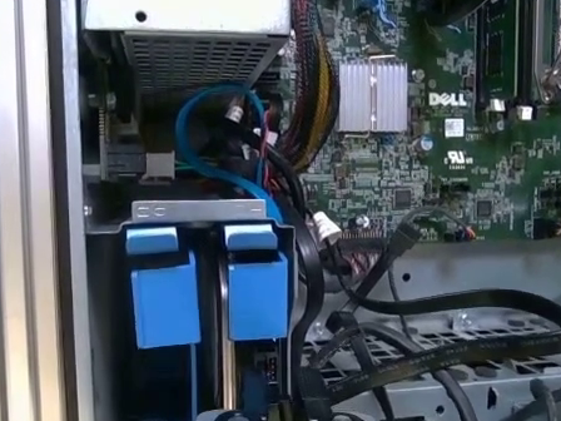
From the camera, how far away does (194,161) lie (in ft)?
0.722

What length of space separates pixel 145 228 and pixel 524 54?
0.936 feet

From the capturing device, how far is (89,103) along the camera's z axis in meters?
0.162

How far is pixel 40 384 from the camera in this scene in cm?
29.4

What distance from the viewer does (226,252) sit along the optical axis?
16.4 centimetres

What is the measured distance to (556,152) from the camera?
1.150 ft

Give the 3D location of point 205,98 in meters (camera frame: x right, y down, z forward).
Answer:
(-0.034, -0.050, 0.223)

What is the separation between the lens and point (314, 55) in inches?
8.95

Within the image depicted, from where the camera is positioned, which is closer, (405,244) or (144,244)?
(144,244)

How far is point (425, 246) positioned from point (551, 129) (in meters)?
0.114

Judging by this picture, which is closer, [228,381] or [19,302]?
[228,381]

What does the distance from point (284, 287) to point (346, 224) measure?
0.155 m

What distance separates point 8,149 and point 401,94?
241 mm

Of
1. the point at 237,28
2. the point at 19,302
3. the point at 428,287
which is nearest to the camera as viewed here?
the point at 237,28

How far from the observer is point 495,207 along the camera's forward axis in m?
0.342

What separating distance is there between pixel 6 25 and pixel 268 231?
0.763ft

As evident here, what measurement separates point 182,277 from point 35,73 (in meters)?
0.203

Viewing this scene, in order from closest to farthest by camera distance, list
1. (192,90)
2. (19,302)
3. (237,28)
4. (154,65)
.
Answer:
(237,28) < (154,65) < (192,90) < (19,302)

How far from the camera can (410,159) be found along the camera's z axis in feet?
1.065

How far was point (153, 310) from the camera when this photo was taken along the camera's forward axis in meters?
0.157

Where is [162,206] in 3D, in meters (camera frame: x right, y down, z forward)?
(-0.038, -0.001, 0.158)

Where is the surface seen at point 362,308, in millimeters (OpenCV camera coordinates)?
(52, 63, 322)

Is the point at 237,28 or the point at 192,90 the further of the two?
the point at 192,90
